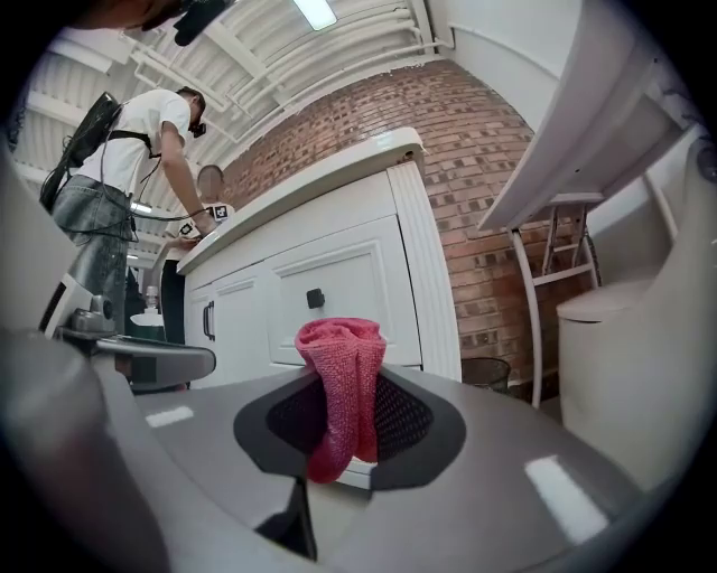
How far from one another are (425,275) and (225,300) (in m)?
0.511

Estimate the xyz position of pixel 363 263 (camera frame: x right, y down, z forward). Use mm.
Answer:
(8, -30, 260)

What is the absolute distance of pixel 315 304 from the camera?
0.268 m

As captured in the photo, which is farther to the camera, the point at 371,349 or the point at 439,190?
the point at 439,190

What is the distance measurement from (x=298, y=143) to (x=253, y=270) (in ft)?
4.298

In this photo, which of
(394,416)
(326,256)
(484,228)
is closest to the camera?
(394,416)

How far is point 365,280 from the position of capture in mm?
256

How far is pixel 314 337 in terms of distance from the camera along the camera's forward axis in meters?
0.089

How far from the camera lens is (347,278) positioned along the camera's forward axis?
268 mm

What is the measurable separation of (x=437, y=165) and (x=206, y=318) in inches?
46.22

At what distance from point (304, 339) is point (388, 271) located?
174 mm

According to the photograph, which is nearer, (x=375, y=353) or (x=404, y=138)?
(x=375, y=353)

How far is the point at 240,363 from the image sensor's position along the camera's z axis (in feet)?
1.179

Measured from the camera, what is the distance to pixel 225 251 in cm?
43.3

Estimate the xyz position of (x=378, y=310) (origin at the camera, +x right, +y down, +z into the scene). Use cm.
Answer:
(2.9, 4.1, 24.3)

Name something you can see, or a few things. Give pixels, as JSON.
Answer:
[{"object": "metal rack", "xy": [560, 269]}]

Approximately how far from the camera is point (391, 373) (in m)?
0.081

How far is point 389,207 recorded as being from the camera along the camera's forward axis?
251 mm
